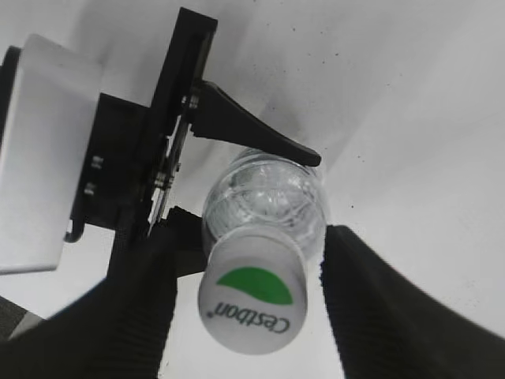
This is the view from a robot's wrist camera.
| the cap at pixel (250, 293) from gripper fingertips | 18 mm |
